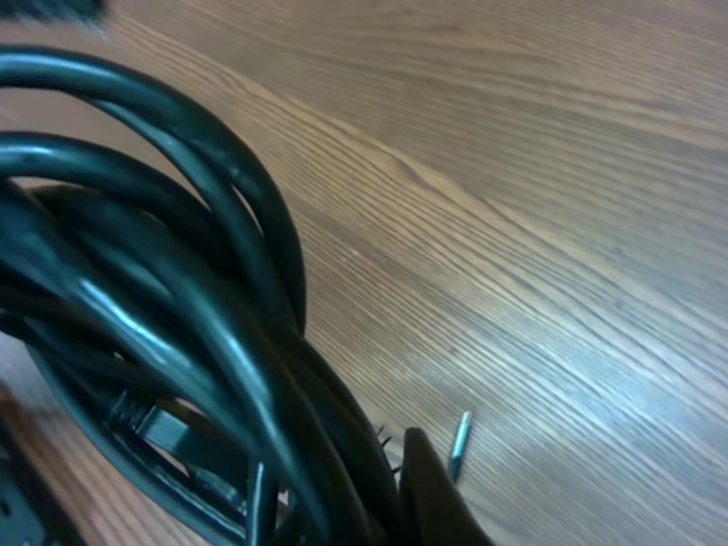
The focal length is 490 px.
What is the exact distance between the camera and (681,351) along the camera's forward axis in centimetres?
27.2

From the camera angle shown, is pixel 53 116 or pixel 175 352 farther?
pixel 53 116

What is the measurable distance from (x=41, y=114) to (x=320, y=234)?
1.291 ft

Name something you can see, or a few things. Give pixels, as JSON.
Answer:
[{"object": "looped cords", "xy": [175, 304]}]

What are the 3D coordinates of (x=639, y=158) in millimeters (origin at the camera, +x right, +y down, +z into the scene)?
(183, -76, 314)

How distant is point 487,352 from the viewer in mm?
310

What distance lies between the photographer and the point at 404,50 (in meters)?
0.412

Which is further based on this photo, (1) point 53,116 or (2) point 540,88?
(1) point 53,116

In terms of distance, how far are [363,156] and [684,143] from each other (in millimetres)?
227

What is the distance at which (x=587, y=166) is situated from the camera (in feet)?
1.066

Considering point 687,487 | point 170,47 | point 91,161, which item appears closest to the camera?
point 91,161

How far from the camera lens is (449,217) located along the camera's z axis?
34.9cm

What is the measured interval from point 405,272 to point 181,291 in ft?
0.917

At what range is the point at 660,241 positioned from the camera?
29.4 cm

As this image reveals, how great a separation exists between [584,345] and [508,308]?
51 mm

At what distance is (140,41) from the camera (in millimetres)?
541

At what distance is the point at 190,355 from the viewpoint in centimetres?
7.5

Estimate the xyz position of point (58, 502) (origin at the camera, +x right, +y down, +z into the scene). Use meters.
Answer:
(-0.232, 0.175, 0.389)
